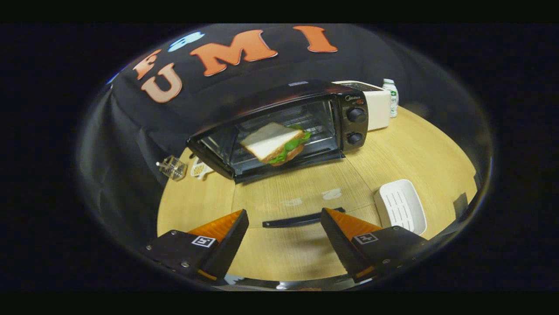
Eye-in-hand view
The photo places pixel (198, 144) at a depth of 24.3 centimetres.
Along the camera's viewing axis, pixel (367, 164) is 27.4 centimetres out.
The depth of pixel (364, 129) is 25.2 centimetres.
